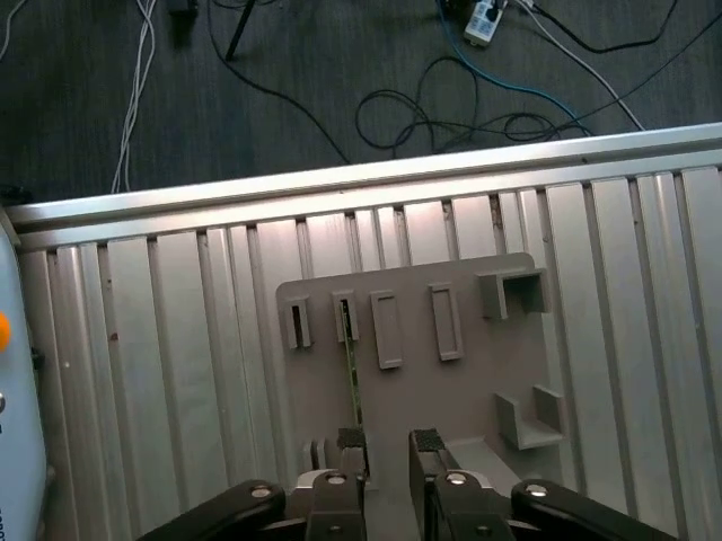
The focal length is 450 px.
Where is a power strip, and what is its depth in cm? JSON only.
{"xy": [477, 36], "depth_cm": 121.2}
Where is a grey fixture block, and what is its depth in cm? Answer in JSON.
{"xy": [527, 286], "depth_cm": 34.2}
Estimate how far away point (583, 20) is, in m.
1.260
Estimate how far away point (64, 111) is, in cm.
119.9
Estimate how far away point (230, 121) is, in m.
1.202
